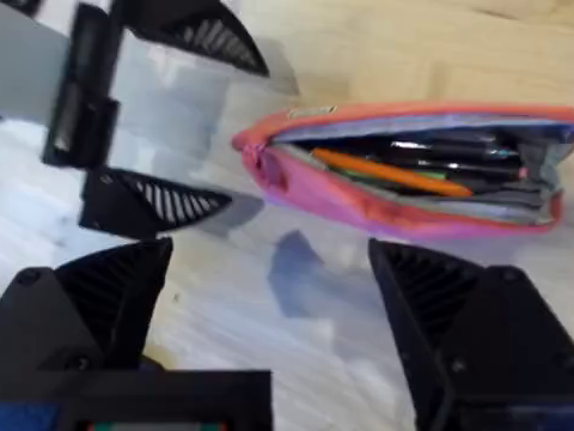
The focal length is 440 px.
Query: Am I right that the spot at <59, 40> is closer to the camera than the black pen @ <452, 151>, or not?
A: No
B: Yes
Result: B
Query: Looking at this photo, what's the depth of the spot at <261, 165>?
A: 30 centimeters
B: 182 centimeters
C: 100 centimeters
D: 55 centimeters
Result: A
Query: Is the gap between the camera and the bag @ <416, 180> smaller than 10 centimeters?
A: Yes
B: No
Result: B
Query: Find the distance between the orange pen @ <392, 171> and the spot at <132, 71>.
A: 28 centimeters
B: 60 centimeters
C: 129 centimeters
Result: A
